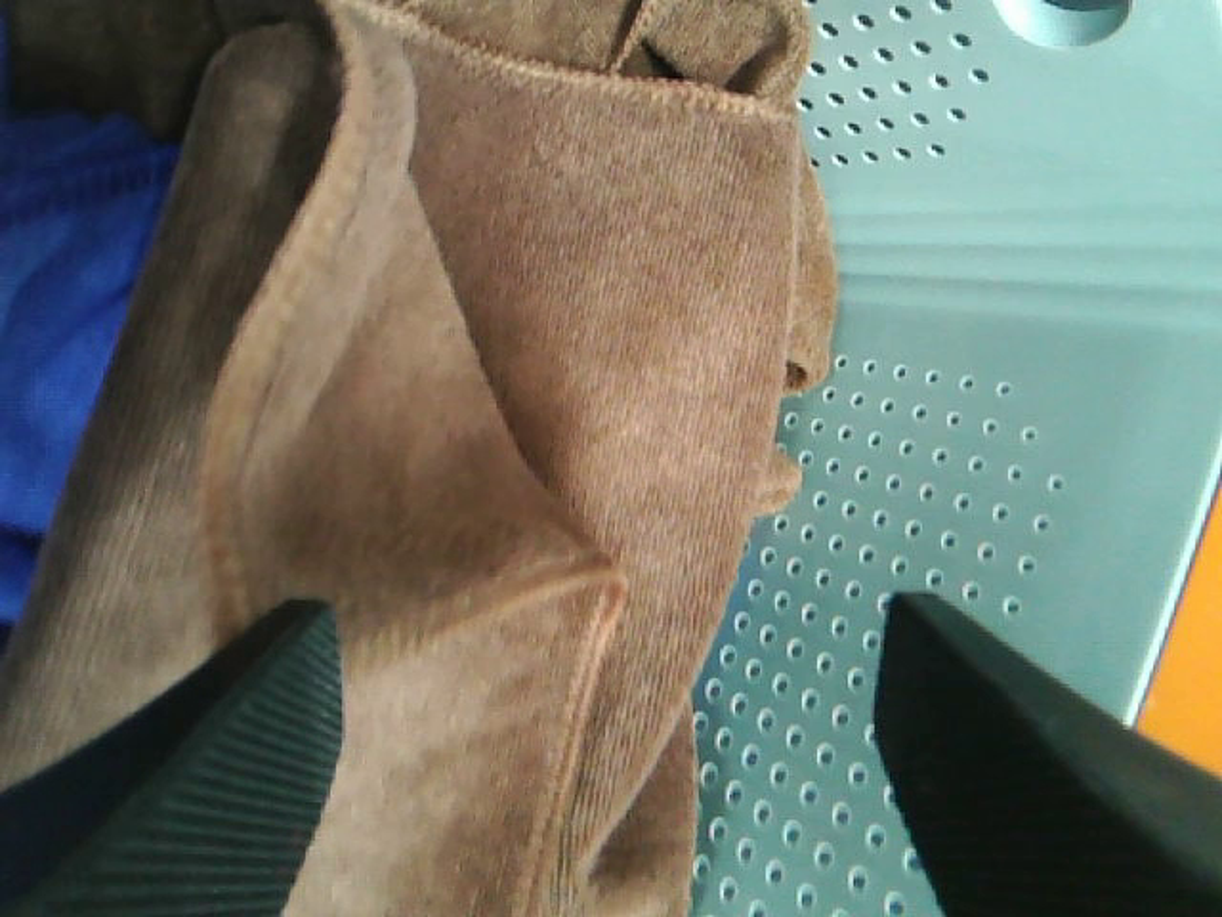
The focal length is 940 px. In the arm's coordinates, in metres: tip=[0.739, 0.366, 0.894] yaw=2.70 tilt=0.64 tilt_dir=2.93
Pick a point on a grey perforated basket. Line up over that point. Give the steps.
Grey perforated basket: at (957, 478)
Spot straight below the gripper: (471, 574)
Offset right in the image ≈ 0.148 m
Offset up in the image ≈ -0.012 m (measured parallel to the ground, though from here the point appears above the landing spot)
Image right, in the arm's axes = (cos(yaw), sin(yaw)) = (cos(2.70), sin(2.70)) = (-0.904, 0.427)
Image up, in the arm's axes = (-sin(yaw), cos(yaw)) = (-0.427, -0.904)
Move = offset right × image right + offset up × image up = 0.148 × (-0.904, 0.427) + (-0.012) × (-0.427, -0.904) = (-0.129, 0.074) m
New position = tip + move = (0.739, 0.366) + (-0.129, 0.074) = (0.610, 0.440) m
Length of the move = √((-0.129)² + 0.074²) = 0.149 m
Lined up to begin with (within 0.02 m)? 0.149 ≥ 0.02, so no
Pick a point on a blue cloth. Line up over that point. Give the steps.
Blue cloth: at (69, 304)
Spot straight below the gripper: (471, 574)
Offset right in the image ≈ -0.045 m
Offset up in the image ≈ 0.039 m
Image right, in the arm's axes = (cos(yaw), sin(yaw)) = (cos(2.70), sin(2.70)) = (-0.904, 0.427)
Image up, in the arm's axes = (-sin(yaw), cos(yaw)) = (-0.427, -0.904)
Move = offset right × image right + offset up × image up = -0.045 × (-0.904, 0.427) + 0.039 × (-0.427, -0.904) = (0.024, -0.054) m
New position = tip + move = (0.739, 0.366) + (0.024, -0.054) = (0.763, 0.312) m
Length of the move = √(0.024² + (-0.054)²) = 0.059 m
Lined up to begin with (within 0.02 m)? 0.059 ≥ 0.02, so no
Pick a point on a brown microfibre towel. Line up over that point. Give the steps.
Brown microfibre towel: at (516, 383)
Spot straight below the gripper: (471, 574)
Offset right in the image ≈ 0.044 m
Offset up in the image ≈ 0.016 m
Image right, in the arm's axes = (cos(yaw), sin(yaw)) = (cos(2.70), sin(2.70)) = (-0.904, 0.427)
Image up, in the arm's axes = (-sin(yaw), cos(yaw)) = (-0.427, -0.904)
Move = offset right × image right + offset up × image up = 0.044 × (-0.904, 0.427) + 0.016 × (-0.427, -0.904) = (-0.047, 0.004) m
New position = tip + move = (0.739, 0.366) + (-0.047, 0.004) = (0.692, 0.370) m
Length of the move = √((-0.047)² + 0.004²) = 0.047 m
Lined up to begin with (within 0.02 m)? 0.047 ≥ 0.02, so no
